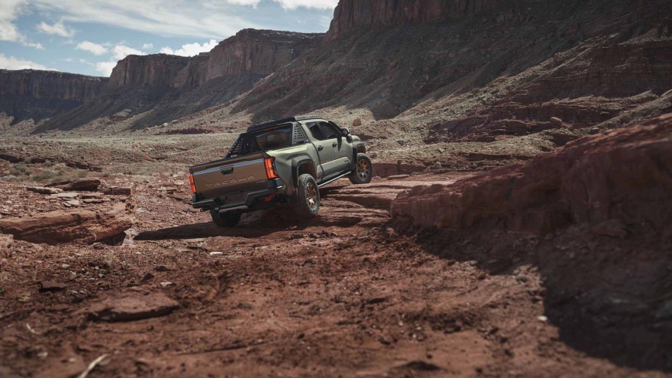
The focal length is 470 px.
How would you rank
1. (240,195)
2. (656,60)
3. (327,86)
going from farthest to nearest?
(327,86)
(656,60)
(240,195)

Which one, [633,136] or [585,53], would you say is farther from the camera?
[585,53]

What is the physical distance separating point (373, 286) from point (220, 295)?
1559 mm

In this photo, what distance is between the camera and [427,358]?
3.03 metres

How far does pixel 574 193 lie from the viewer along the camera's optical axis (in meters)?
4.40

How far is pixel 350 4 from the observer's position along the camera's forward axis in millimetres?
62781

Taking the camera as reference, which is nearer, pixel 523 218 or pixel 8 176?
pixel 523 218

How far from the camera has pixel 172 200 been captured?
1196 cm

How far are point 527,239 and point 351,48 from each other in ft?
181

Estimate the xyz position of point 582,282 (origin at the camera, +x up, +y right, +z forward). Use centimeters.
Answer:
(-69, 183, 351)

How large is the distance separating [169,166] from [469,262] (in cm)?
2184

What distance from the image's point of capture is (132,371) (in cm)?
309

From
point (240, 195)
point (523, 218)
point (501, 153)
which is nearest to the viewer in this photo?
point (523, 218)

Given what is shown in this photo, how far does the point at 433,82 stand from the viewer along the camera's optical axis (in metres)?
40.0

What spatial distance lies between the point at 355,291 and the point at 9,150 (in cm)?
2902

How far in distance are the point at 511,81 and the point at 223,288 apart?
87.8 ft

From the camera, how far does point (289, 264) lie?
5734mm

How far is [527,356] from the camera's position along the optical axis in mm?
2869

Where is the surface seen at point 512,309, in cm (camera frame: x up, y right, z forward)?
(-88, 130, 348)

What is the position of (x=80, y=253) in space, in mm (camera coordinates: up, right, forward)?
(-880, -3493, 6469)

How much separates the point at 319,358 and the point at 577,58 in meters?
26.9

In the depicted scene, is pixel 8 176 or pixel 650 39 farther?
pixel 650 39

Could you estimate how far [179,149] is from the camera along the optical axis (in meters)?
32.9
